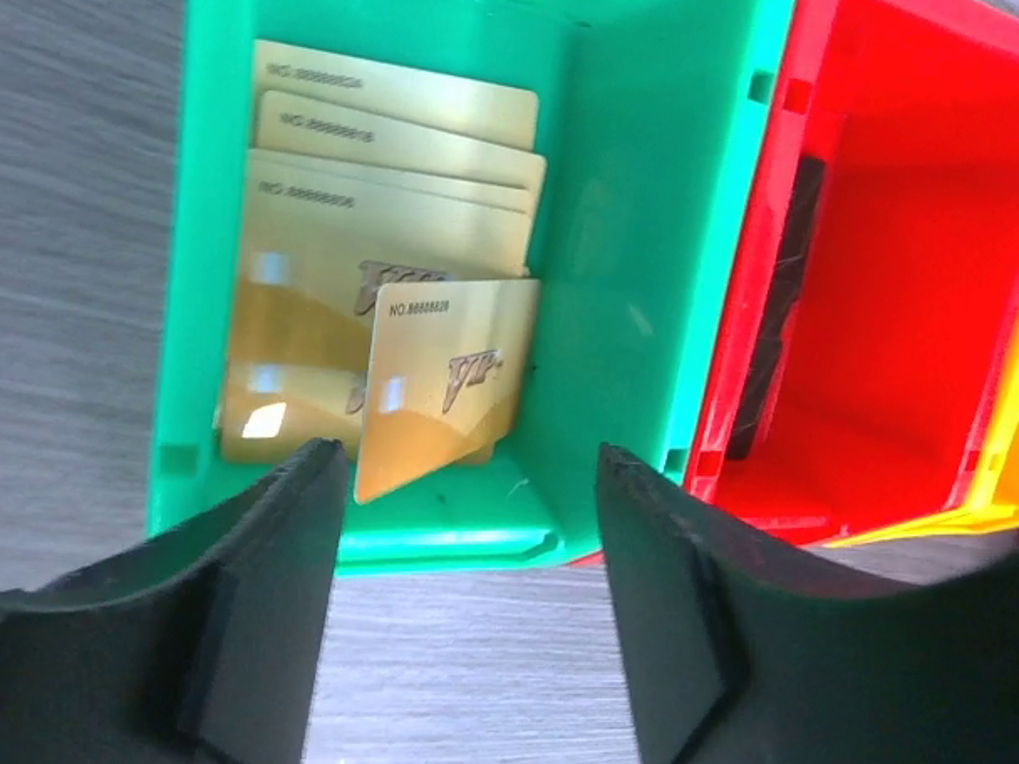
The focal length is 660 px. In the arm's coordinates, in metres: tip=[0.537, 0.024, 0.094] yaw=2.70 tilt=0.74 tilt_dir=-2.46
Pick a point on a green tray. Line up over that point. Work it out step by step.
Green tray: pixel (652, 64)
Spot straight below the gripper: (419, 410)
Offset right in the image ≈ 0.058 m
Offset up in the image ≈ 0.092 m
Image right, in the arm's axes = (cos(yaw), sin(yaw)) = (cos(2.70), sin(2.70)) = (-0.904, 0.427)
Image up, in the arm's axes = (-sin(yaw), cos(yaw)) = (-0.427, -0.904)
Move = offset right × image right + offset up × image up = 0.058 × (-0.904, 0.427) + 0.092 × (-0.427, -0.904) = (-0.092, -0.058) m
New position = tip + move = (0.537, 0.024) + (-0.092, -0.058) = (0.445, -0.034) m
Distance to move = √((-0.092)² + (-0.058)²) = 0.109 m
Lined up to begin with (within 0.02 m)? 0.109 ≥ 0.02, so no
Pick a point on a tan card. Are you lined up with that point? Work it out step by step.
Tan card: pixel (488, 111)
Spot straight below the gripper: (419, 410)
Offset right in the image ≈ 0.029 m
Offset up in the image ≈ 0.084 m
Image right, in the arm's axes = (cos(yaw), sin(yaw)) = (cos(2.70), sin(2.70)) = (-0.904, 0.427)
Image up, in the arm's axes = (-sin(yaw), cos(yaw)) = (-0.427, -0.904)
Move = offset right × image right + offset up × image up = 0.029 × (-0.904, 0.427) + 0.084 × (-0.427, -0.904) = (-0.062, -0.064) m
New position = tip + move = (0.537, 0.024) + (-0.062, -0.064) = (0.475, -0.040) m
Distance to move = √((-0.062)² + (-0.064)²) = 0.089 m
Lined up (within 0.02 m)? 0.089 ≥ 0.02, so no
